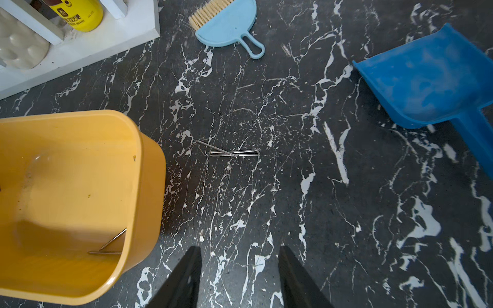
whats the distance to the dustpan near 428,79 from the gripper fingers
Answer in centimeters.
Looks like 30.3 cm.
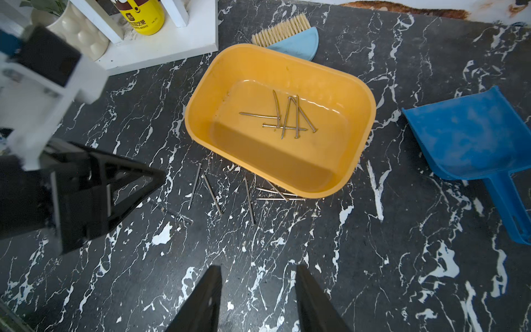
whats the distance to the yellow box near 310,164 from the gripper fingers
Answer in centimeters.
Looks like 21.7 cm.
